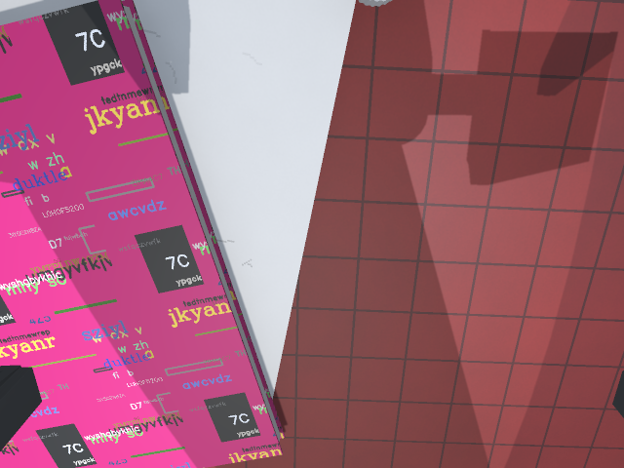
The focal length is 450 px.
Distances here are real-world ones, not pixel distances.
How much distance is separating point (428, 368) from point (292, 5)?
14.5 cm

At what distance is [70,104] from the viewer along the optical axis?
14.1 centimetres

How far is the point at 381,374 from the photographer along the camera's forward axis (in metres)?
0.188

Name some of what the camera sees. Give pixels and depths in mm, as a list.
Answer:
- book (81, 250): 159 mm

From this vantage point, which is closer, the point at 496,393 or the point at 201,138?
the point at 201,138

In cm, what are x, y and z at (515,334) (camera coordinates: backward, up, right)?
(-17.8, -4.1, 8.2)

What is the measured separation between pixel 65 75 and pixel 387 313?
0.444 feet

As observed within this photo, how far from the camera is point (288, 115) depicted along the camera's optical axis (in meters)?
0.149

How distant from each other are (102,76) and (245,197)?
0.184 feet

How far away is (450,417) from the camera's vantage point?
0.641 feet

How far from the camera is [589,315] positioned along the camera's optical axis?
0.173 m

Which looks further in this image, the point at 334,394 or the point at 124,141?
the point at 334,394

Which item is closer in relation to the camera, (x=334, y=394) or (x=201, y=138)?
(x=201, y=138)

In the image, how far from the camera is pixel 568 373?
0.184 metres

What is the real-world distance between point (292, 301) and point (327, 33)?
0.315 ft

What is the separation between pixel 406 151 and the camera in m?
0.153

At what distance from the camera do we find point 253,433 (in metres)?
0.188

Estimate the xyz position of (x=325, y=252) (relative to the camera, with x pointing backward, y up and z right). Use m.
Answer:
(-0.168, -0.007, 0.005)
